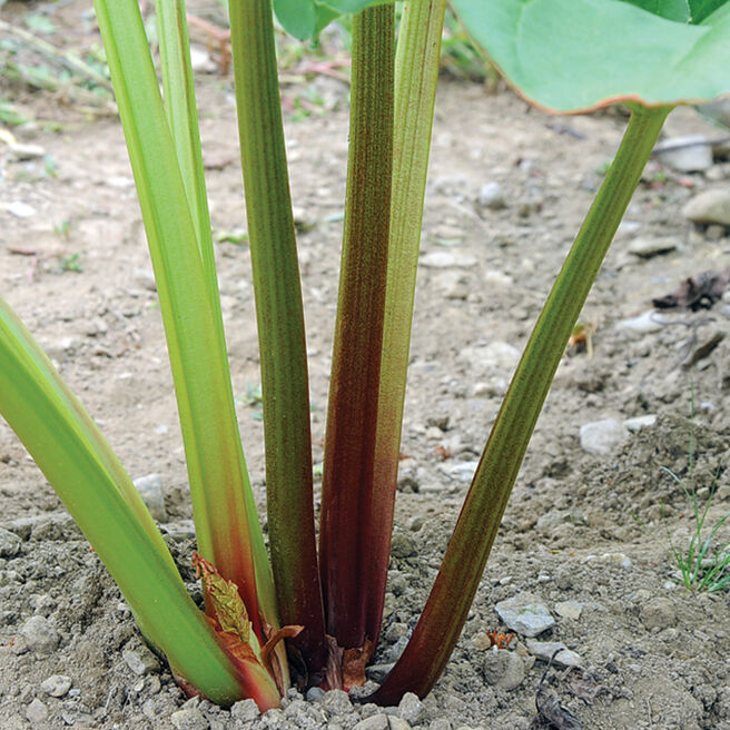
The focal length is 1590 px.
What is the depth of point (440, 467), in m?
1.18
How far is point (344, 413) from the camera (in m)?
0.86
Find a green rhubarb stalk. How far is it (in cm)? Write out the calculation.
Location: (359, 347)
Endpoints: (346, 645), (377, 9)
Apparent size = sqrt((377 - 346)^2 + (645 - 9)^2) = 637 px
True size ≈ 34.2 cm
Depth = focal length * true size / apparent size = 1590 * 34.2 / 637 = 85.4 cm
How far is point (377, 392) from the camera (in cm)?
85.9
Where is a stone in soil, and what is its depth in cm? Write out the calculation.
Location: (525, 614)
Endpoints: (495, 604), (553, 624)
Apparent size = sqrt((553 - 495)^2 + (624 - 604)^2) = 61 px
True size ≈ 3.5 cm
Depth = focal length * true size / apparent size = 1590 * 3.5 / 61 = 91.2 cm
